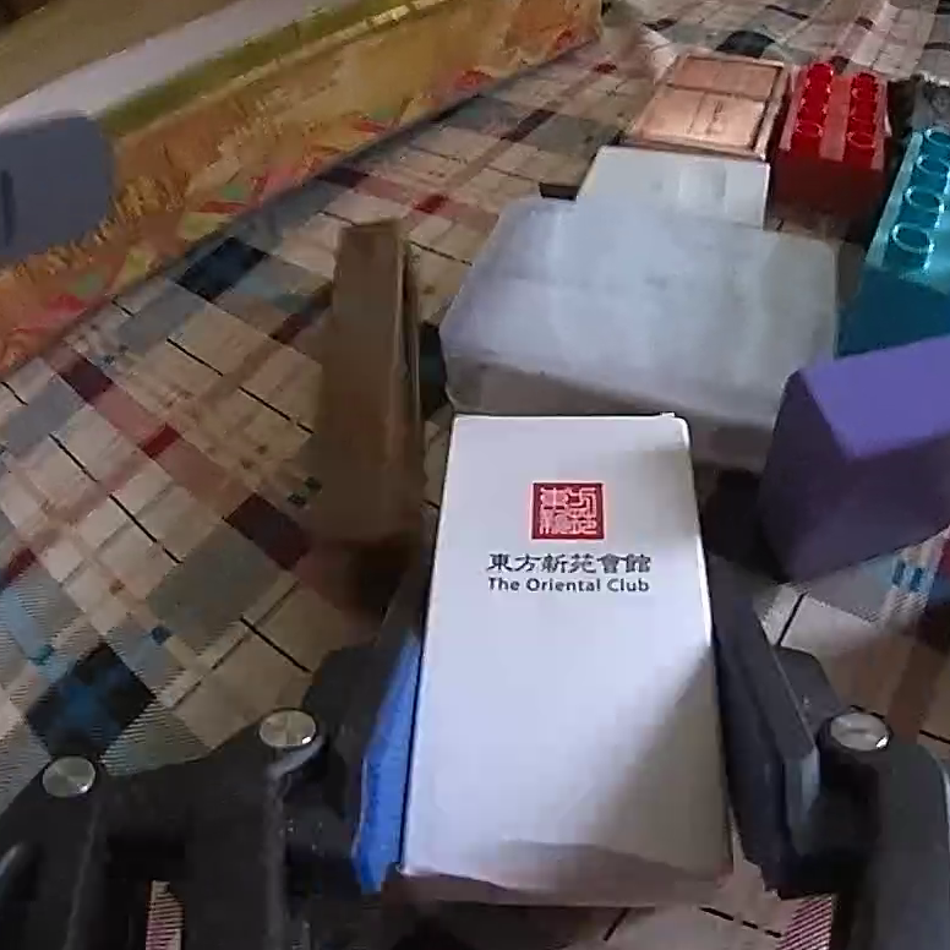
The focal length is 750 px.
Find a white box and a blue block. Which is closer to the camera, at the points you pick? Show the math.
White box: at (567, 773), depth ≈ 8.5 cm
Blue block: at (940, 265), depth ≈ 13.4 cm
Depths: 8.5 < 13.4
Closer to the camera: white box
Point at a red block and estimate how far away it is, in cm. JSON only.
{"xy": [833, 137], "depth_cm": 20.3}
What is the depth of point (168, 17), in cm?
31.3
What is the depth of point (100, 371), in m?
0.18
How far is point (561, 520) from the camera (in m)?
0.11
